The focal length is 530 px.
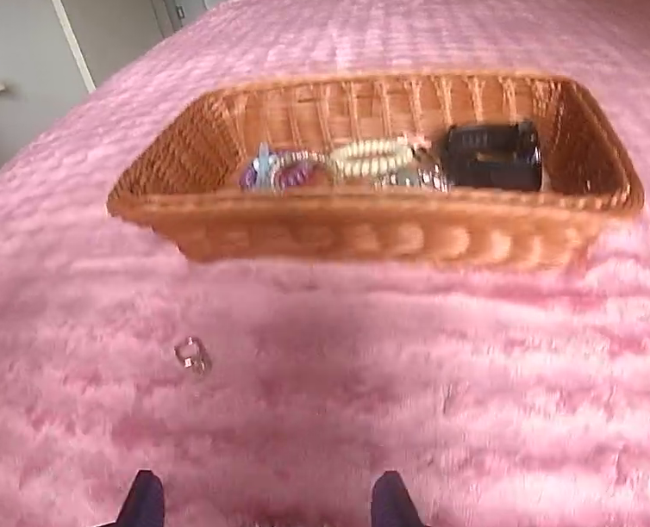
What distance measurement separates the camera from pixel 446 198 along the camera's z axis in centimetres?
23.5

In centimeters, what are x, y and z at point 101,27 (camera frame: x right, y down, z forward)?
(-101.6, -118.0, 221.3)

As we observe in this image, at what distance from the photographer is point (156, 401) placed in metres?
0.24

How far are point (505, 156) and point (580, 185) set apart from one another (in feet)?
0.18

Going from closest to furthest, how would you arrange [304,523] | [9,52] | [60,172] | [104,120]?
[304,523] → [60,172] → [104,120] → [9,52]

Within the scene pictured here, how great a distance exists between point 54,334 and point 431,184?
24.8cm

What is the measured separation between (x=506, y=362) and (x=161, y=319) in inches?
7.28

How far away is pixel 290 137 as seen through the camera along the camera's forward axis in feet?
1.37

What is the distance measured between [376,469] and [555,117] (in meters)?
0.28

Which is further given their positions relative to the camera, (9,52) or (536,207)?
(9,52)

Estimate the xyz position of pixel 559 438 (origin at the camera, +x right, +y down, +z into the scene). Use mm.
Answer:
(97, 67, 193)

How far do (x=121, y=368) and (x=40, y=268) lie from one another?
0.15 m

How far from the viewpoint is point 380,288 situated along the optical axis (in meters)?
0.28

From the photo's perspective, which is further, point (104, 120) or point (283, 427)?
point (104, 120)

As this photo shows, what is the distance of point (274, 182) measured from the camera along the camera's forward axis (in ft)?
1.09

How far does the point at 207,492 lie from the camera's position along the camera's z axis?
0.20 m

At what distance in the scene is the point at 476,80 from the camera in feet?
1.21

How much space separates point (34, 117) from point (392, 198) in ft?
6.98

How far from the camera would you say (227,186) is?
0.38 meters

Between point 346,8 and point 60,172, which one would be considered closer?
point 60,172

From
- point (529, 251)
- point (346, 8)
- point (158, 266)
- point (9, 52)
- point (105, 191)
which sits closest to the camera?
point (529, 251)

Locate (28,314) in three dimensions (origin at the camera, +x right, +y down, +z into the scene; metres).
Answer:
(-0.198, 0.028, 0.315)

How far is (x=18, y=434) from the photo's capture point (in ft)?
0.76
